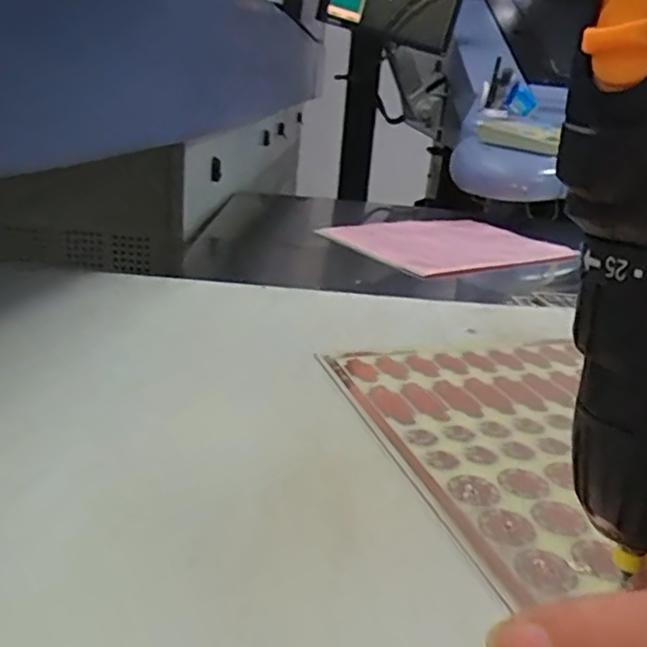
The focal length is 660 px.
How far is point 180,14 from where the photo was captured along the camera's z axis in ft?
2.535

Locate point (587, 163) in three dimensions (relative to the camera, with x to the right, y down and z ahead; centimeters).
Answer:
(5.2, -3.1, 13.0)

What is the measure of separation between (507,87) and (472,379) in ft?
3.661

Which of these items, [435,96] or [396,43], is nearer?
[396,43]

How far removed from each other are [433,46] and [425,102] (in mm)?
164

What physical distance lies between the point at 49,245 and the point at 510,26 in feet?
5.269

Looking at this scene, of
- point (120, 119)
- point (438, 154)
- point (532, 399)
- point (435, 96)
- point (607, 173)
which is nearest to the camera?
point (607, 173)

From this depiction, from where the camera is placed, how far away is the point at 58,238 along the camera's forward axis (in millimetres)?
741

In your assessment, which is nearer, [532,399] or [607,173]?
[607,173]

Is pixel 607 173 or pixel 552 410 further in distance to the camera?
pixel 552 410

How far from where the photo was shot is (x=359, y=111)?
212.7 cm

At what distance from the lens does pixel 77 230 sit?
769 mm

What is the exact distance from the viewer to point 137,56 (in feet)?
2.418

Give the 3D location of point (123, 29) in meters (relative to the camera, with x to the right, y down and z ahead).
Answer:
(-0.198, -0.291, 0.654)

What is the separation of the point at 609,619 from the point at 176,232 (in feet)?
2.566

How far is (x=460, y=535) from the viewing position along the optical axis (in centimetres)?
20.0

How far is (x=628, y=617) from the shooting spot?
111mm

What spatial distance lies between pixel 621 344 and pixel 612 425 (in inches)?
0.77

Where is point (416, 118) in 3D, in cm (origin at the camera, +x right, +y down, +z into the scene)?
(23.6, -52.0, 167.5)

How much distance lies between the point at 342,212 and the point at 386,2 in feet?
1.478

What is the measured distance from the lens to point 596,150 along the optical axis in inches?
4.99

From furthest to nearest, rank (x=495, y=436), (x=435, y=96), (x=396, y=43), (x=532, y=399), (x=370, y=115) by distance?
(x=370, y=115) > (x=435, y=96) > (x=396, y=43) > (x=532, y=399) > (x=495, y=436)

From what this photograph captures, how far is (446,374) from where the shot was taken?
1.005 feet
